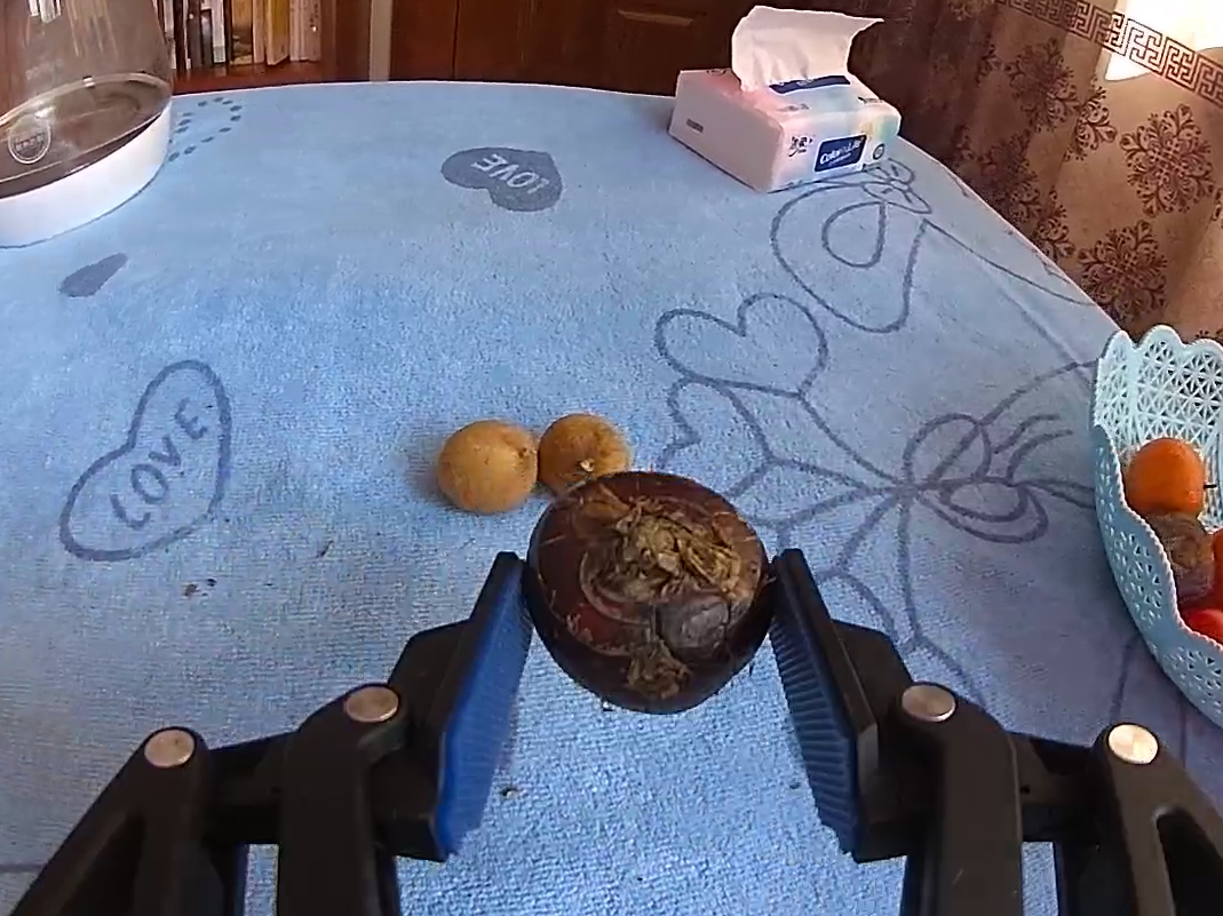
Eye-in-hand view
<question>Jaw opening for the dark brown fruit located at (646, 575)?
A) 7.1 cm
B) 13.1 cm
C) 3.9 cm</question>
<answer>C) 3.9 cm</answer>
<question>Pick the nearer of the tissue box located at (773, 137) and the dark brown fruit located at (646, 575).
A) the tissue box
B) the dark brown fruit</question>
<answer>B) the dark brown fruit</answer>
